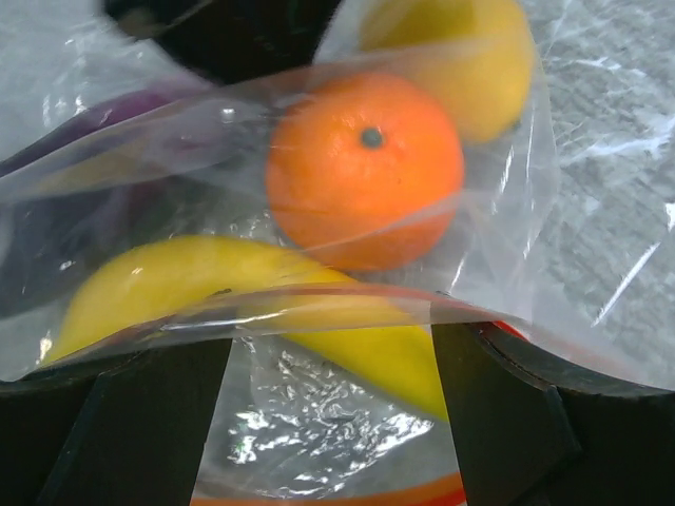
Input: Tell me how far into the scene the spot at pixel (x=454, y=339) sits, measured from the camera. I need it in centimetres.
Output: 11.9
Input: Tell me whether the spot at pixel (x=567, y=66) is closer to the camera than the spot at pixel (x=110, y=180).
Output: no
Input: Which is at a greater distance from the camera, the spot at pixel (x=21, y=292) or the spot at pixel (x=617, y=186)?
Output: spot at pixel (x=617, y=186)
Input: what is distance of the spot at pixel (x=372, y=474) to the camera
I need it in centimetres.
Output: 17.3
